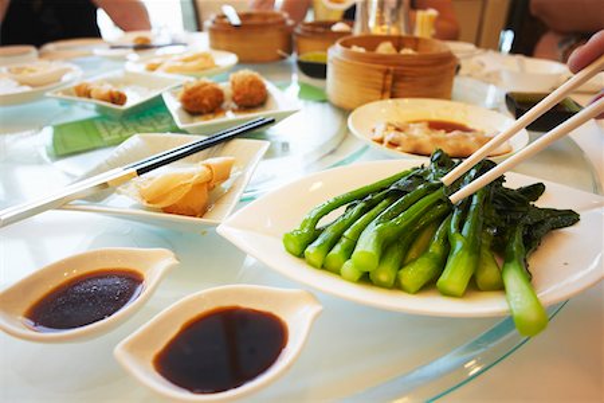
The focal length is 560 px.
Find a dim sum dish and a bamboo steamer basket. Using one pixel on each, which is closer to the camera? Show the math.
Dim sum dish: pixel (176, 183), depth ≈ 40.8 cm
Bamboo steamer basket: pixel (388, 70), depth ≈ 62.7 cm
Comparison: 40.8 < 62.7
Answer: dim sum dish
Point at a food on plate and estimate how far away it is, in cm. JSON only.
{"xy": [434, 237], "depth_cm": 36.6}
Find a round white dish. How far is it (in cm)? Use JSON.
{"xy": [430, 112], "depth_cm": 62.8}
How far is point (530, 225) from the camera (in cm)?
37.2
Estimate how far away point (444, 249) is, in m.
0.356
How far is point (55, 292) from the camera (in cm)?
34.5
